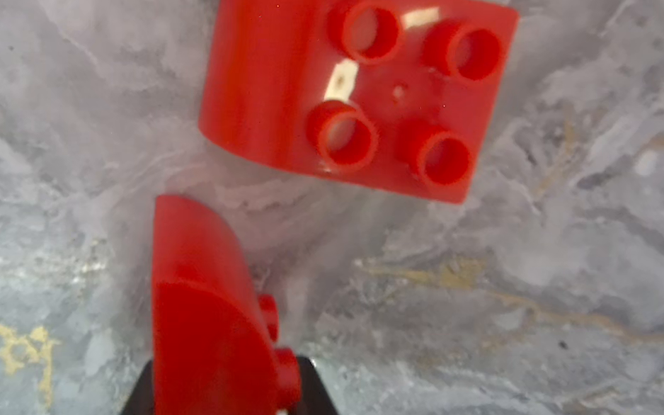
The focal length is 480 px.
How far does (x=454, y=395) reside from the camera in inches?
5.17

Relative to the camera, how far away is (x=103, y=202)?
95 millimetres

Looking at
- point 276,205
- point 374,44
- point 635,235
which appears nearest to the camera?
point 374,44

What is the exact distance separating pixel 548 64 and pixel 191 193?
7.7 cm

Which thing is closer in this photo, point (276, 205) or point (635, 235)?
point (276, 205)

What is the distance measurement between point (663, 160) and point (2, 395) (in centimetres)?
15.5

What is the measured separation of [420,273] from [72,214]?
0.078 meters

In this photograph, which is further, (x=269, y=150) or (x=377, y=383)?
(x=377, y=383)

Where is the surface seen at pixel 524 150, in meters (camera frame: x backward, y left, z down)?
(-0.112, -0.039, -0.012)

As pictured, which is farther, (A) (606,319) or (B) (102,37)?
(A) (606,319)

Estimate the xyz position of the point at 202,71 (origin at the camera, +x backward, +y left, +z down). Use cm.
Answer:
(-9.1, 2.6, -2.5)

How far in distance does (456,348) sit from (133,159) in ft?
0.276

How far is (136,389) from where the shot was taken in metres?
0.085

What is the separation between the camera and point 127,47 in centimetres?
8.5

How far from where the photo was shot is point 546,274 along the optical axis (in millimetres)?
124

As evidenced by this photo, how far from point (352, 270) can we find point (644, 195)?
64 mm

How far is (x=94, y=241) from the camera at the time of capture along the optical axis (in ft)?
0.322

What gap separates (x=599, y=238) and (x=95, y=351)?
115mm

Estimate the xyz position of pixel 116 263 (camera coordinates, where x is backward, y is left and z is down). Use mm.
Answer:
(-101, 48, 12)

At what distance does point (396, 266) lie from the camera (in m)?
0.116

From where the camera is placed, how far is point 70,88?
8.5cm

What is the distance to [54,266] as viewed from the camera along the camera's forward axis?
9.8 cm

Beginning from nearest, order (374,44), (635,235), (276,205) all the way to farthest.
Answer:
(374,44)
(276,205)
(635,235)
